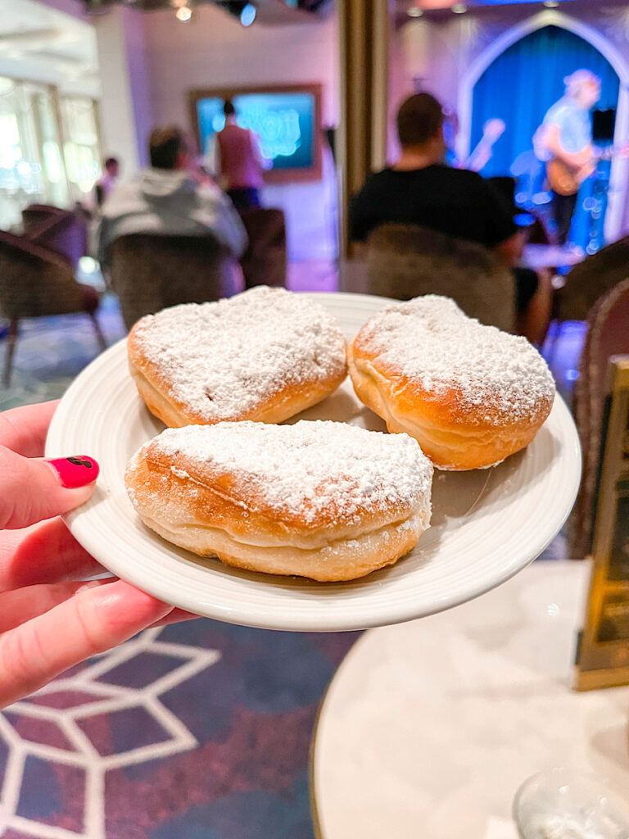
From this photo, how wide is the person seated @ (448, 206)?
0.47 metres

So how far away from us is the person seated @ (448, 206) in this picture?
2.60 metres

